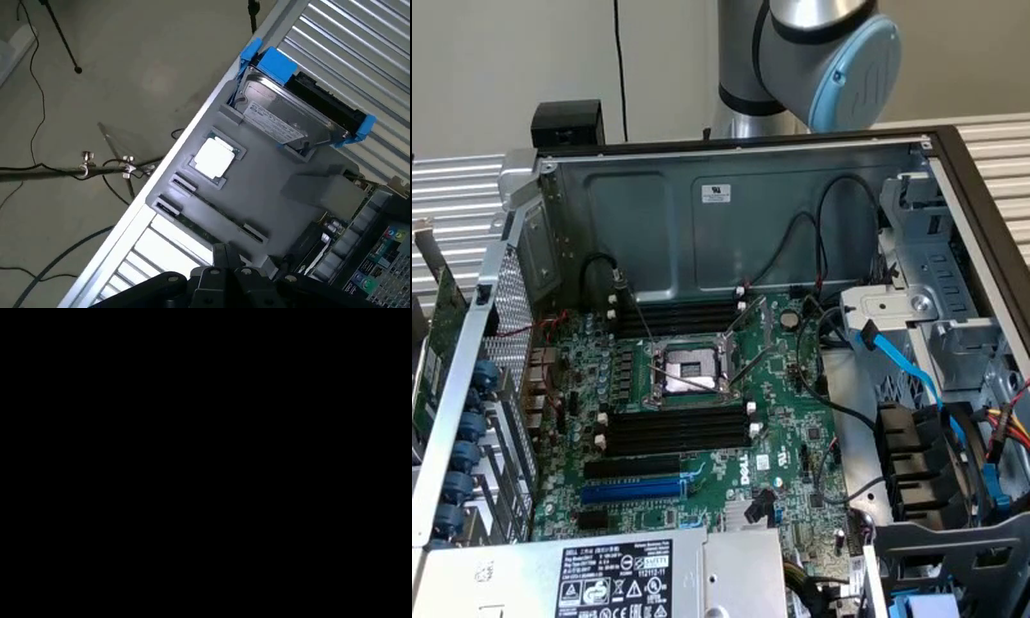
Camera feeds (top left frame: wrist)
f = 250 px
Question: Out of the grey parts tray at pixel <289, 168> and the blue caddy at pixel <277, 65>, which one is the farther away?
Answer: the grey parts tray

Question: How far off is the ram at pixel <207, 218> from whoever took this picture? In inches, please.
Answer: 13.2 inches

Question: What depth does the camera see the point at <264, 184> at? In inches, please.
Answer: 13.2 inches

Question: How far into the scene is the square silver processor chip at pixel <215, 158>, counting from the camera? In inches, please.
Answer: 12.8 inches

